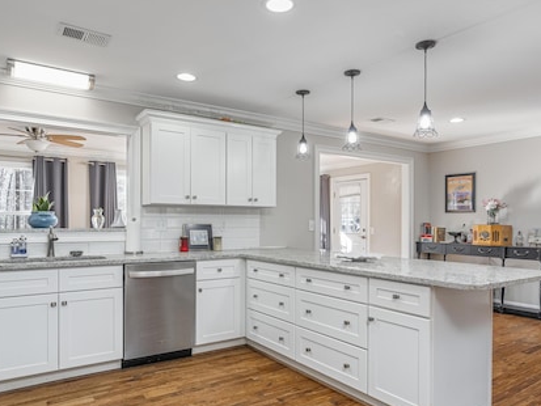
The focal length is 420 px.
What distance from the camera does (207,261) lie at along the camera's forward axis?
151 inches

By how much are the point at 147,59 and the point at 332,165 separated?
5.50m

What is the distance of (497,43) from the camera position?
113 inches

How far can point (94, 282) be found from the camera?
330 centimetres

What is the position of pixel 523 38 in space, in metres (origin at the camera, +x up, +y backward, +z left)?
(1.07, -2.79, -1.66)

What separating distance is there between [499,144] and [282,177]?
10.1 feet

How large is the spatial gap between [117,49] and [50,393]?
2485 mm

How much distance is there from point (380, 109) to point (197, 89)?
194 cm

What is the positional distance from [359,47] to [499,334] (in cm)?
334

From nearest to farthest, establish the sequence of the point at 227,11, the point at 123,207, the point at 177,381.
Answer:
the point at 227,11
the point at 177,381
the point at 123,207

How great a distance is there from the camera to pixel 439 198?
21.1ft

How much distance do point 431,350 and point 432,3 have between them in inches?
74.8

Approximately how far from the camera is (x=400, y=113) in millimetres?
4687

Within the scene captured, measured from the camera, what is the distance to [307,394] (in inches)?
114

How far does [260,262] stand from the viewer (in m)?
3.82

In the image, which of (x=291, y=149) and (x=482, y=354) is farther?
(x=291, y=149)

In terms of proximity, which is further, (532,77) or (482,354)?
(532,77)

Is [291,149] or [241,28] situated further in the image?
[291,149]

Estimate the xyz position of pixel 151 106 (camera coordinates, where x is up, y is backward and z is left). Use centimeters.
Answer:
(94, -423, 118)

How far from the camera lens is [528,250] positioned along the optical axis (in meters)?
4.95

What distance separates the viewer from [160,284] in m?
3.56

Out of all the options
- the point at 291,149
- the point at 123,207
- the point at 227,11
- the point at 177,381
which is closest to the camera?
the point at 227,11

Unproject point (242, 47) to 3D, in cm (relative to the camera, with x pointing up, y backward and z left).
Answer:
(108, -302, 19)
